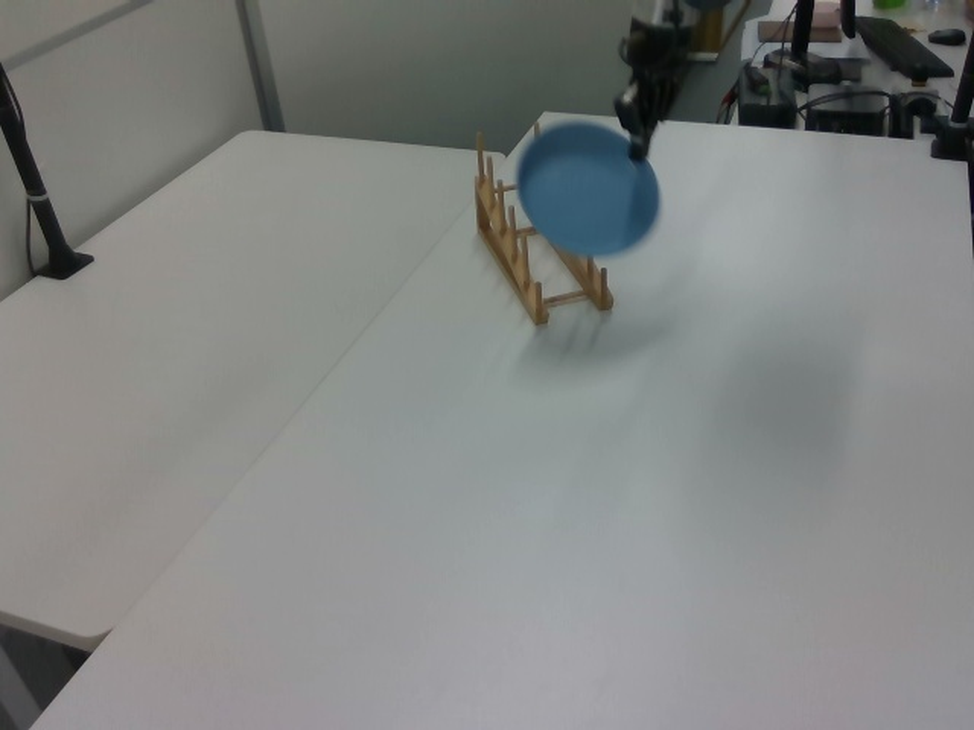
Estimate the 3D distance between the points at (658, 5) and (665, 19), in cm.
1.8
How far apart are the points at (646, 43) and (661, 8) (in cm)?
4.9
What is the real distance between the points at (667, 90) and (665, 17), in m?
0.112
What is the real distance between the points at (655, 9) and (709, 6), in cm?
12.4
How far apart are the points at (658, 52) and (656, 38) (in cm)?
1.6
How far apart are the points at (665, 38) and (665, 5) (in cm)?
4.2
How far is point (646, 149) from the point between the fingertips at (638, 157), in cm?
1.9
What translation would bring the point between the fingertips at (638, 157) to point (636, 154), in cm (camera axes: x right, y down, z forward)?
-0.5, 0.0, -2.0
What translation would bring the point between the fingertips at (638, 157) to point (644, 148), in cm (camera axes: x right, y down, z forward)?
0.4, -0.7, -2.2
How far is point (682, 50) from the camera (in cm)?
113.5
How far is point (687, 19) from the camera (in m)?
1.100
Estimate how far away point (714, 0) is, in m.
0.970
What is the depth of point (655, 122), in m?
1.215
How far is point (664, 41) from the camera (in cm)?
111.7
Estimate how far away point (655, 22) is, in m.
1.099
